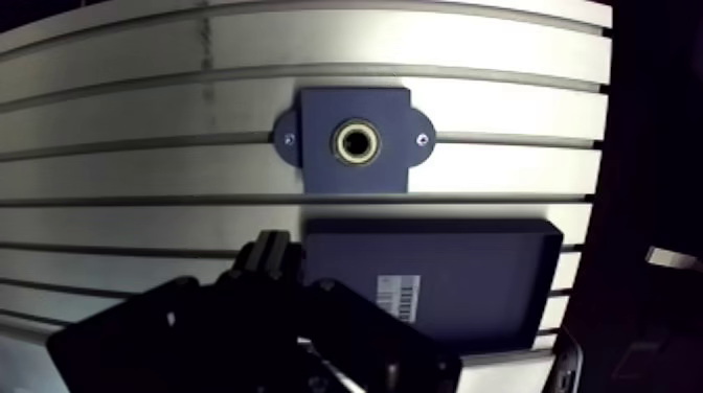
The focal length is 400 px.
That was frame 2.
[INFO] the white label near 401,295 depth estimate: 34.1 cm
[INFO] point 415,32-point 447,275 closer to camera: point 415,32
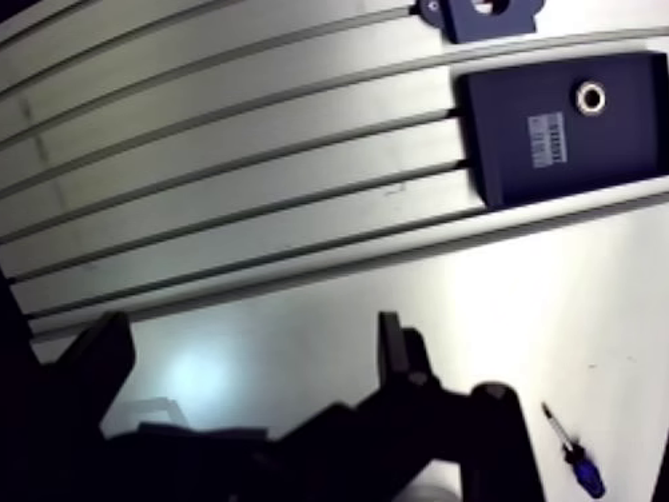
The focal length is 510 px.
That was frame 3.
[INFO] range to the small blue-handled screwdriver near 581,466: 59.9 cm
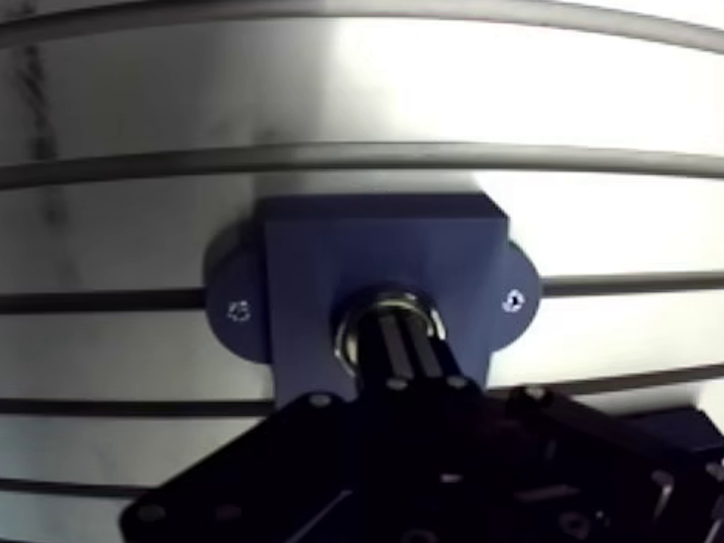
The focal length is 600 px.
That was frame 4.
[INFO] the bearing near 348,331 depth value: 18.3 cm
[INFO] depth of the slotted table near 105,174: 18.7 cm
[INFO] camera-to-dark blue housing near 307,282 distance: 18.0 cm
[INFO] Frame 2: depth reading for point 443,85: 28.3 cm
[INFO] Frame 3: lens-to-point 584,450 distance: 60.1 cm
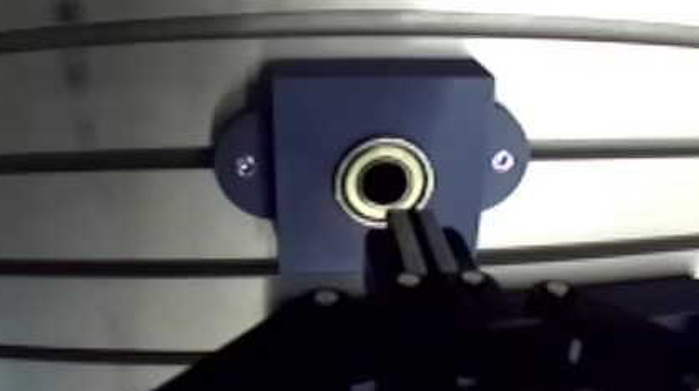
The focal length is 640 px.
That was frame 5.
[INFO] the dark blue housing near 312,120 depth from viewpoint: 20.9 cm
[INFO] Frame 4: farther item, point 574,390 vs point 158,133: point 574,390
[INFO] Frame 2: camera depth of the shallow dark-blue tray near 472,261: 33.1 cm
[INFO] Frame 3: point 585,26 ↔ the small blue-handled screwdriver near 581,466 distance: 55.4 cm
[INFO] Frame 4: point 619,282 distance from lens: 23.1 cm
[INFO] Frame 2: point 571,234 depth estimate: 32.9 cm
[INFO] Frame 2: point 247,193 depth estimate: 31.1 cm
